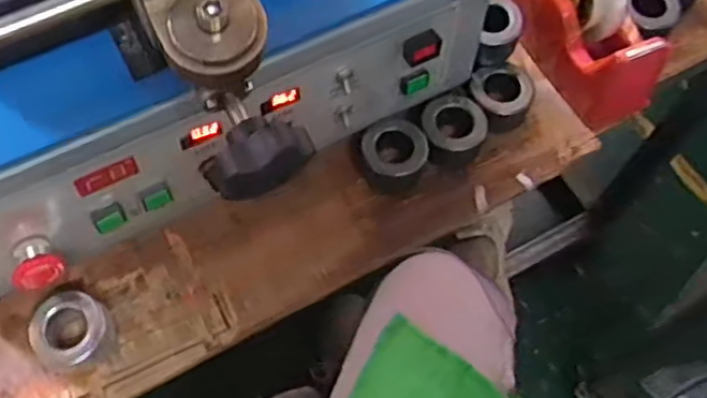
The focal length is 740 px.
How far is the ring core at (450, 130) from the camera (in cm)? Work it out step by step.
Endpoints: (453, 92), (453, 168)
Physical size ≈ 7.3 cm
Size in pixels = 168 − 92 = 76 px
Distance = focal length × physical size / size in pixels = 740 × 7.3 / 76 = 71.1 cm
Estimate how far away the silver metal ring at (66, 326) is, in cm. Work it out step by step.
Endpoints: (28, 331), (115, 331)
Physical size ≈ 7.4 cm
Size in pixels = 115 − 28 = 87 px
Distance = focal length × physical size / size in pixels = 740 × 7.4 / 87 = 62.9 cm
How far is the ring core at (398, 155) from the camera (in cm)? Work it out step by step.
Endpoints: (394, 118), (394, 192)
Physical size ≈ 7.0 cm
Size in pixels = 192 − 118 = 74 px
Distance = focal length × physical size / size in pixels = 740 × 7.0 / 74 = 70.0 cm
